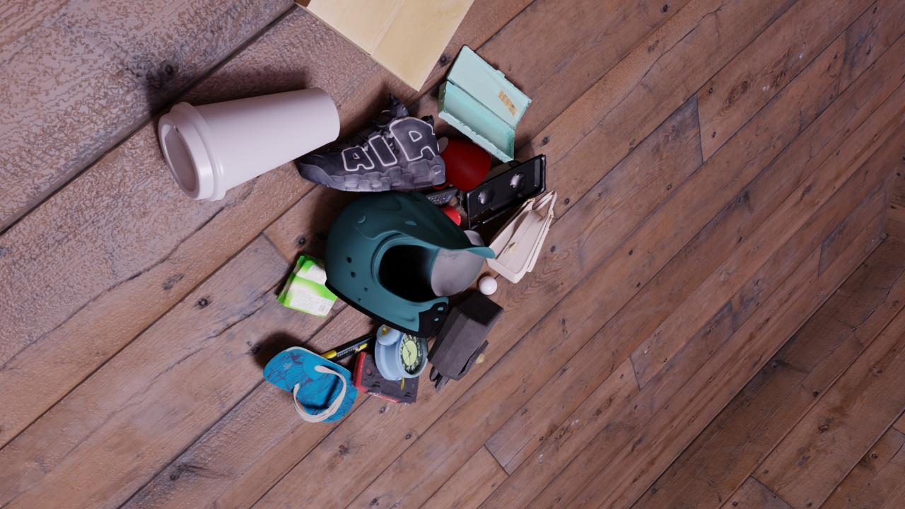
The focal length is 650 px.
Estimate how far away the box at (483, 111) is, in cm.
115.0
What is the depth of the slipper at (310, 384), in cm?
122.4
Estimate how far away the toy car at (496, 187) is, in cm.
126.1
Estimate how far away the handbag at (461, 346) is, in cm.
135.2
